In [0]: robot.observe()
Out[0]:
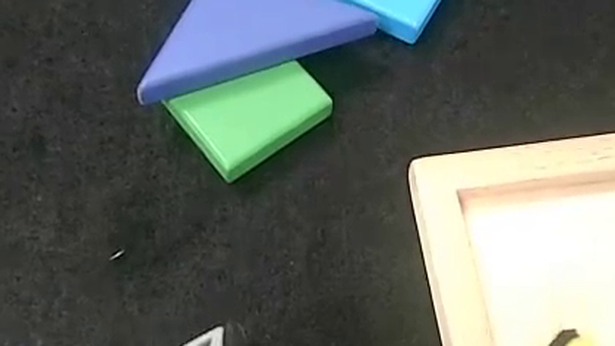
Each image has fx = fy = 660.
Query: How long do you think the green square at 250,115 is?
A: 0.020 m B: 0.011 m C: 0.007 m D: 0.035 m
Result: D
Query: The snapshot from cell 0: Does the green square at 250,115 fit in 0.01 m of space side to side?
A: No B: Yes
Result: A
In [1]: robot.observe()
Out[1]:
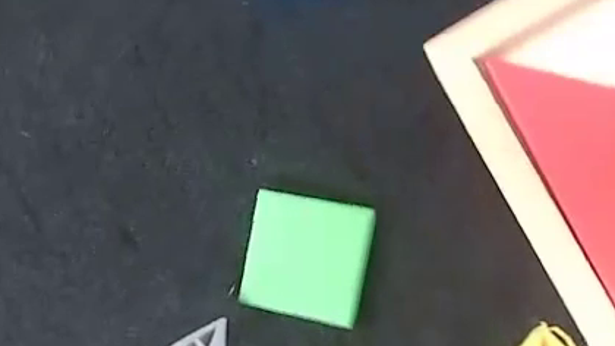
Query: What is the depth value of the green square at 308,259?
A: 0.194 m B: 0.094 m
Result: A
